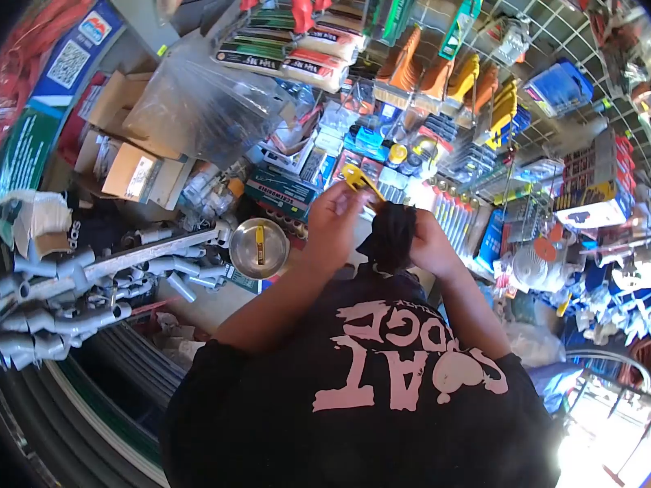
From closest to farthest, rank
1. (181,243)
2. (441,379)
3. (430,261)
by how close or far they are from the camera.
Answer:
(441,379), (430,261), (181,243)

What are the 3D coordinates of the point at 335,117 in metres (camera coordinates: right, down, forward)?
(0.034, -0.454, 0.821)

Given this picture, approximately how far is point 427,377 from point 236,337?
26.6 centimetres

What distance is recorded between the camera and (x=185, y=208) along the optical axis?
98.6 centimetres

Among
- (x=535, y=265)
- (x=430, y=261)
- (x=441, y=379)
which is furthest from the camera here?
(x=535, y=265)

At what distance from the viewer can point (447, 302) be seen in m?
0.362

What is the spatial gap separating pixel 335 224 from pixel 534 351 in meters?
1.494

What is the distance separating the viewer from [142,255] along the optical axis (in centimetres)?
55.8

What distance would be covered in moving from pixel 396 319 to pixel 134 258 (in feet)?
2.120

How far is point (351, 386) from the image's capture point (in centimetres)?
20.1

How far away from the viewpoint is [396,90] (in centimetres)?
47.6

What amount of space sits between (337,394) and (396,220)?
23.5 centimetres

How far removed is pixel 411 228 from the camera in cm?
33.5

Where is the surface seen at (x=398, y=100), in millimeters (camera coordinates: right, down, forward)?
(170, -339, 505)

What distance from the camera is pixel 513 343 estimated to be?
1.015 meters

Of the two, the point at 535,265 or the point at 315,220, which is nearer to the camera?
the point at 315,220

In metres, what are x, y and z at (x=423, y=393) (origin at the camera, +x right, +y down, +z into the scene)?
(0.094, 0.147, 0.200)

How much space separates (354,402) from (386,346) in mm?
87

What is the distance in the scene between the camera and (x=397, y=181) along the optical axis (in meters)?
1.029

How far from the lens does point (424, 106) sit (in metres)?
0.512

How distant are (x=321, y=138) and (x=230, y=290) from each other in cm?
119.2

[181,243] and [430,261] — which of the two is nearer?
[430,261]

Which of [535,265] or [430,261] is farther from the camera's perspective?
[535,265]
